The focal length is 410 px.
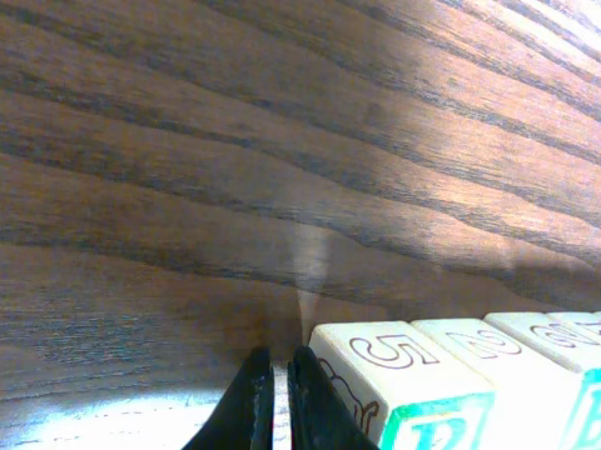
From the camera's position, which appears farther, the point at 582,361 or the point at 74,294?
the point at 582,361

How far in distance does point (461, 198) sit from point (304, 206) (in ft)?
0.15

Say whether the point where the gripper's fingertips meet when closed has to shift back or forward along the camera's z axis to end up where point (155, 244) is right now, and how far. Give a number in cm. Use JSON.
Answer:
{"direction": "back", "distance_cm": 1.9}

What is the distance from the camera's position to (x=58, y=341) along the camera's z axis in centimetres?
7.3

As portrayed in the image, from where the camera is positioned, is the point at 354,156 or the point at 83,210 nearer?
the point at 83,210

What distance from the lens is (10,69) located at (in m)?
0.06

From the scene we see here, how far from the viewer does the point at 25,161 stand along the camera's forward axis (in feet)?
0.21

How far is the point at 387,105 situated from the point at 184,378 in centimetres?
7.5

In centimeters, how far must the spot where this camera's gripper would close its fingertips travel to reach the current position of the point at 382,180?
5.1

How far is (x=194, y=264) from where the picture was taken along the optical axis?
0.08 metres

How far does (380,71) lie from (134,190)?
0.184 ft

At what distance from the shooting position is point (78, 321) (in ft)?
0.24

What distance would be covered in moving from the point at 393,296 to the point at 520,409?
0.04m

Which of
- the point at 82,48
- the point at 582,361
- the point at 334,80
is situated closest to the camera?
the point at 82,48

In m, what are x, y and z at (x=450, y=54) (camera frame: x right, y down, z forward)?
(0.034, -0.039, 0.095)

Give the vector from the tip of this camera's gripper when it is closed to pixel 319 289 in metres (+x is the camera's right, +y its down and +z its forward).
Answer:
(0.011, -0.019, 0.002)

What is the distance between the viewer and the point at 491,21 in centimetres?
9.7

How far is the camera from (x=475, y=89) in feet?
0.33

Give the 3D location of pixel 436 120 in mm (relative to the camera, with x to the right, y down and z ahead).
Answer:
(32, -25, 98)

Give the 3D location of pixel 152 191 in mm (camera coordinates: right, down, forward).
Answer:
(-27, -6, 73)

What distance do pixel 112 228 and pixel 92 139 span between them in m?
0.02

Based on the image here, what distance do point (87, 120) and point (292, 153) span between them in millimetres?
38

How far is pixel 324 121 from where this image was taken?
0.09 meters

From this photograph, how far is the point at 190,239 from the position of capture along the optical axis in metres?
0.08

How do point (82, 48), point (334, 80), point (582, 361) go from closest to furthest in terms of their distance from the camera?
1. point (82, 48)
2. point (334, 80)
3. point (582, 361)

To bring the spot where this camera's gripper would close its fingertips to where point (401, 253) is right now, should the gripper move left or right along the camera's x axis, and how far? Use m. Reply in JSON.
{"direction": "right", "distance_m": 0.032}
